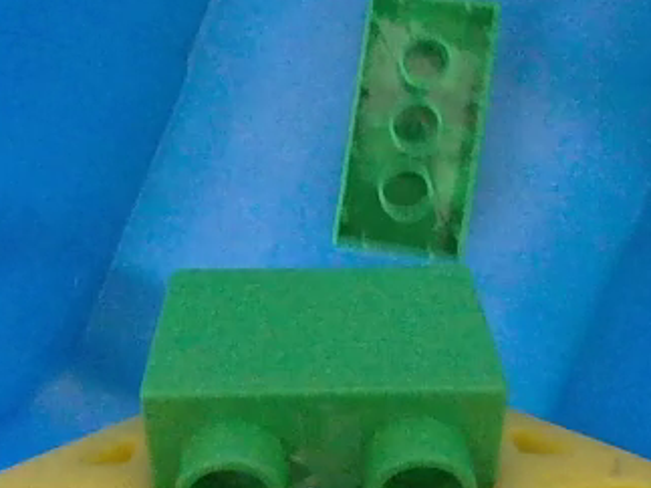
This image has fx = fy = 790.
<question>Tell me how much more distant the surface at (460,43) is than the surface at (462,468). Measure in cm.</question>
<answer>12 centimeters</answer>
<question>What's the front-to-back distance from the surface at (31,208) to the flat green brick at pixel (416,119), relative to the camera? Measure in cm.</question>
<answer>4 centimeters</answer>
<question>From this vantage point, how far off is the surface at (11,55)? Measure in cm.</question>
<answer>12 centimeters</answer>
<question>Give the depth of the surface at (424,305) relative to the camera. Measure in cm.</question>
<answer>8 centimeters</answer>
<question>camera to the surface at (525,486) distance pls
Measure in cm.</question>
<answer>7 centimeters</answer>
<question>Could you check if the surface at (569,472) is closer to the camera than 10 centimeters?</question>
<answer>yep</answer>
